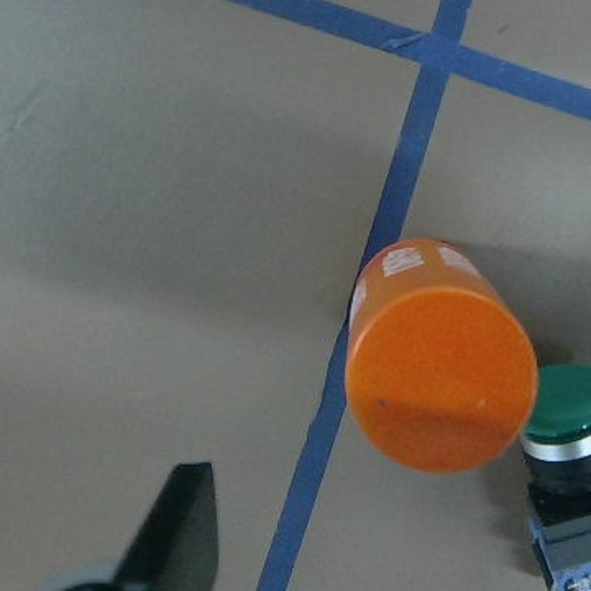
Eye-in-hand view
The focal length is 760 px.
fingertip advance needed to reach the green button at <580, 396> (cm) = 7
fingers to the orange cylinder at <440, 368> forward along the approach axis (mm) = 22
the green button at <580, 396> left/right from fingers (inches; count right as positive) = 2
